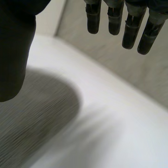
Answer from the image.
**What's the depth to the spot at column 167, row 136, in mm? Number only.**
385

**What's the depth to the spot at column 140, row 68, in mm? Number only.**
615

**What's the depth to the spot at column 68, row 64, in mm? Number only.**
548

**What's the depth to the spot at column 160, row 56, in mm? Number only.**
560

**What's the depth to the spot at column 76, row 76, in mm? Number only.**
480

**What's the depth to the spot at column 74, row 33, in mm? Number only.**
816

